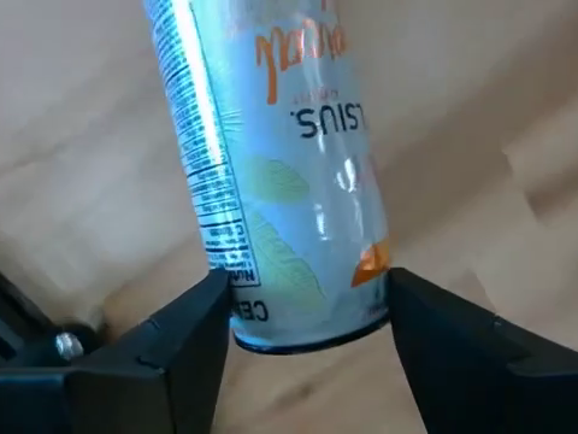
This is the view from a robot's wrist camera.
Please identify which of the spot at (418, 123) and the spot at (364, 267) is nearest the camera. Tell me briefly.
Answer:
That's the spot at (364, 267).
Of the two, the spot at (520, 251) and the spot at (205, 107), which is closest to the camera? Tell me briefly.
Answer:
I'd say the spot at (205, 107).
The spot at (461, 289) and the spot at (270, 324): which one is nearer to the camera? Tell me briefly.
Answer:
The spot at (270, 324).
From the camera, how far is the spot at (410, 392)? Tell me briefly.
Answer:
About 218 mm from the camera.
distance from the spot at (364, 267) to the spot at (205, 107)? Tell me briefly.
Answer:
I get 57 mm.
